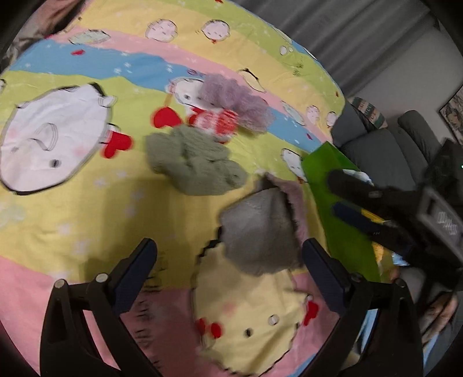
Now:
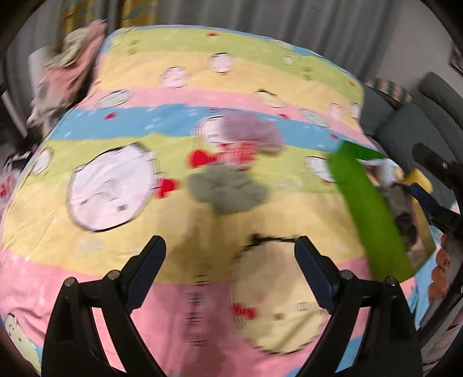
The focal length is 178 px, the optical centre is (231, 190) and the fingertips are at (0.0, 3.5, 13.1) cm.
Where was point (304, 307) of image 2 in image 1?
[274, 321]
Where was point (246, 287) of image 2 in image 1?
[212, 295]
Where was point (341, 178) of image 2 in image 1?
[315, 179]
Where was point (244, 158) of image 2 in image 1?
[225, 128]
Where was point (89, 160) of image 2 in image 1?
[37, 96]
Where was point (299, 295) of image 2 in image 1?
[271, 307]
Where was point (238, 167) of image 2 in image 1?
[214, 137]
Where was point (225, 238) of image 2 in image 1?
[186, 227]
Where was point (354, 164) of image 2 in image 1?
[332, 168]
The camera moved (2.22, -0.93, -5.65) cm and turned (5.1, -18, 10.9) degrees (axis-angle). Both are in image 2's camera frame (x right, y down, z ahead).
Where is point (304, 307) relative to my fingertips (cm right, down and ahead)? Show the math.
Match in image 1: (274, 321)
Lens distortion: significant, but it mostly cancels in the depth
Without the rotation = (274, 321) rotated by (-5.1, 18, -10.9) degrees = (381, 354)
Shift in x = 381 − 304 = 77 px
Pixels from centre = 381 − 231 = 150 px
Depth = (focal length × move right − pixels from centre × move ahead) ÷ shift = (178 × 2.22 − 150 × (-5.65)) ÷ 77 = (395.16 − (-847.5)) ÷ 77 = 1242.66 ÷ 77 = 16.1 cm
Right of the camera ≈ 8.4 cm
Down from the camera ≈ 13.6 cm
From the fingertips = (right, down, depth) − fingertips = (8.4, 13.6, 16.1) − (0.0, 3.5, 13.1) = (8.4, 10.1, 3.0) cm
Would closing now pinch that exact spot? no
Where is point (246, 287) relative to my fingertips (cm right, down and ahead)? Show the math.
Match in image 1: (212, 295)
Lens distortion: significant, but it mostly cancels in the depth
Without the rotation = (212, 295) rotated by (-5.1, 18, -10.9) degrees = (293, 318)
Shift in x = 293 − 246 = 47 px
Pixels from centre = 293 − 231 = 62 px
Depth = (focal length × move right − pixels from centre × move ahead) ÷ shift = (178 × 2.22 − 62 × (-5.65)) ÷ 47 = (395.16 − (-350.3)) ÷ 47 = 745.46 ÷ 47 = 15.9 cm
Right of the camera ≈ 1.5 cm
Down from the camera ≈ 9.8 cm
From the fingertips = (right, down, depth) − fingertips = (1.5, 9.8, 15.9) − (0.0, 3.5, 13.1) = (1.5, 6.3, 2.8) cm
Would closing now pinch that exact spot? no
